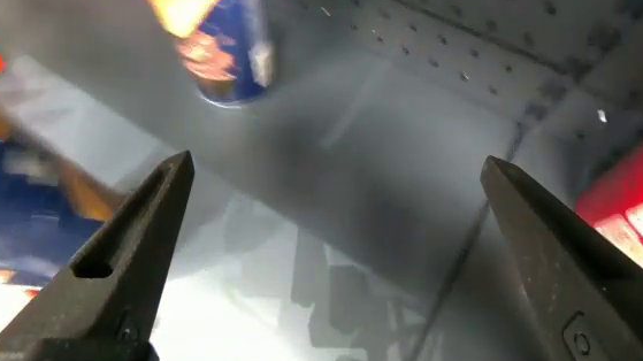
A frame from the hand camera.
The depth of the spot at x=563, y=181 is 26.5 cm.
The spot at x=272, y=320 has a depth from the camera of 23.6 cm.
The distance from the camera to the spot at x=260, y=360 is 22.7 cm.
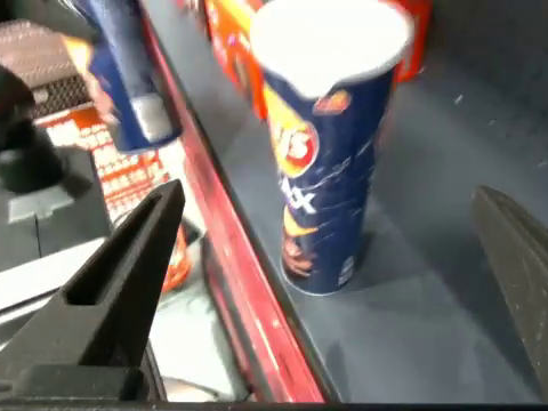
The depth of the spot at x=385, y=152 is 39.5 cm.
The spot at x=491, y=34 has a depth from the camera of 36.6 cm.
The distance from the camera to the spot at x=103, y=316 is 7.5 cm.
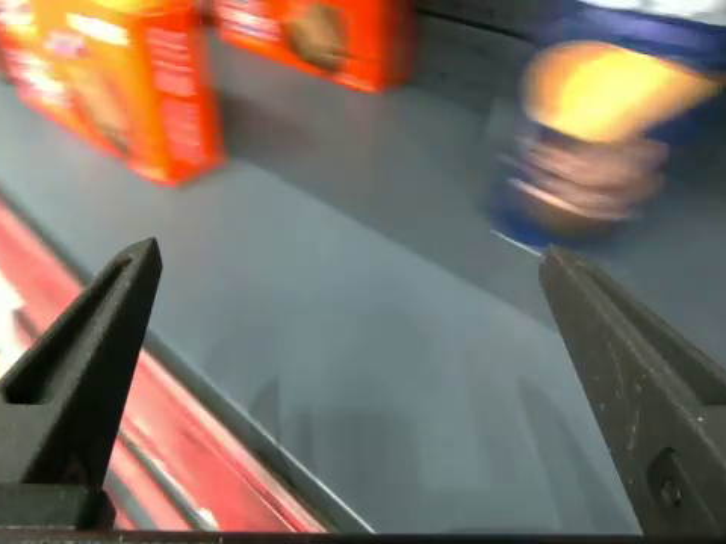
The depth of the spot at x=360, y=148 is 32.7 cm.
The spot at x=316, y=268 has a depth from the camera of 25.1 cm.
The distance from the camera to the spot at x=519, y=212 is 27.2 cm.
